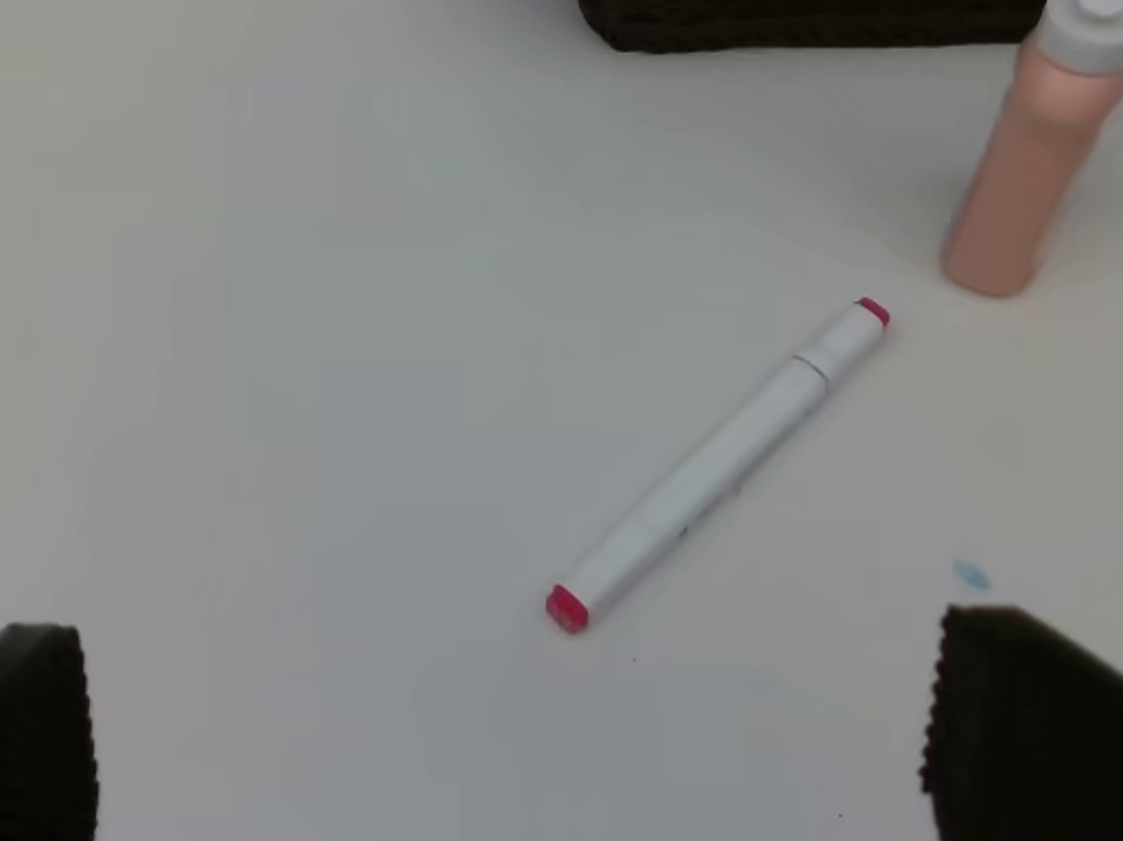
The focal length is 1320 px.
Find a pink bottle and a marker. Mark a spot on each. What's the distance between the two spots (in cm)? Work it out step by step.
Pink bottle: pixel (1041, 140), depth ≈ 37.3 cm
Marker: pixel (722, 466), depth ≈ 38.4 cm
Difference across the image ≈ 12.6 cm
Depth difference = 38.4 - 37.3 = 1.1 cm
Total distance = sqrt(difference across the image^2 + depth difference^2) = sqrt(12.6^2 + 1.1^2) = 12.6 cm
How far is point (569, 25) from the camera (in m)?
0.526
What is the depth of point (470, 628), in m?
0.366
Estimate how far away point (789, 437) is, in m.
0.399
